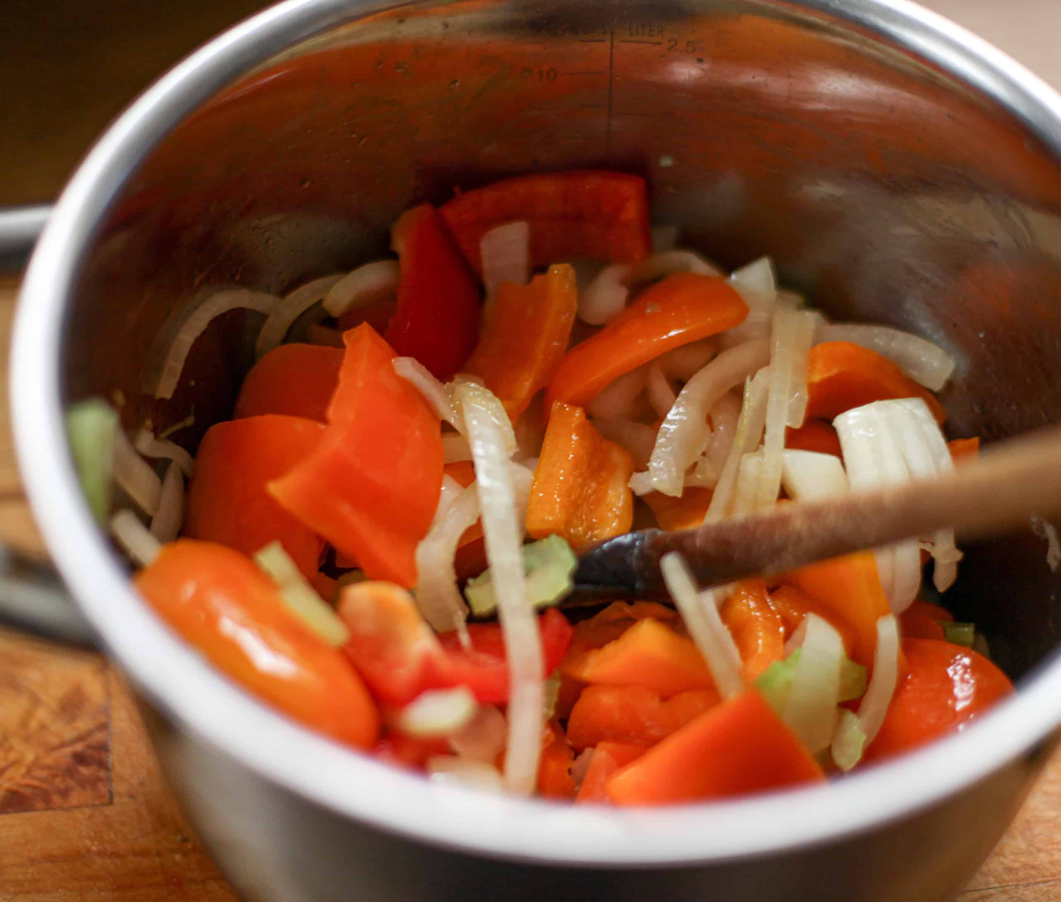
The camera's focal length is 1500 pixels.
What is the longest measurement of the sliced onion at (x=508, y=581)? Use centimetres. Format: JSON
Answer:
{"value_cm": 9}
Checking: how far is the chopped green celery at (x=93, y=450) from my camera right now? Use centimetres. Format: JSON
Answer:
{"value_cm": 28}
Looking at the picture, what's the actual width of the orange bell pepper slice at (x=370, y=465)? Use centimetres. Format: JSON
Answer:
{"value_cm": 4}
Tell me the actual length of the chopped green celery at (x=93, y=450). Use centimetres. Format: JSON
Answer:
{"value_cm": 2}
